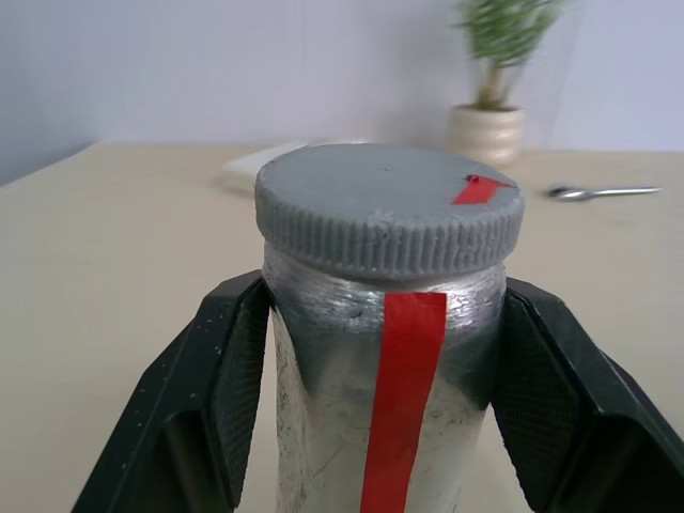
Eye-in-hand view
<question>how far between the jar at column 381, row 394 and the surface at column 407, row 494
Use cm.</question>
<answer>2.6 cm</answer>
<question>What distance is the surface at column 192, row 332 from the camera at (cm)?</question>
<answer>7.0 cm</answer>
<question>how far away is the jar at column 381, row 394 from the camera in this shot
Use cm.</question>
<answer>6.8 cm</answer>
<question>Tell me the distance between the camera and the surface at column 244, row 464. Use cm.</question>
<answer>7.4 cm</answer>
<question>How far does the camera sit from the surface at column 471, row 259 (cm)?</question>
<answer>6.4 cm</answer>
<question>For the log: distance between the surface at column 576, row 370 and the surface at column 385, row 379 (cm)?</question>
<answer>2.8 cm</answer>
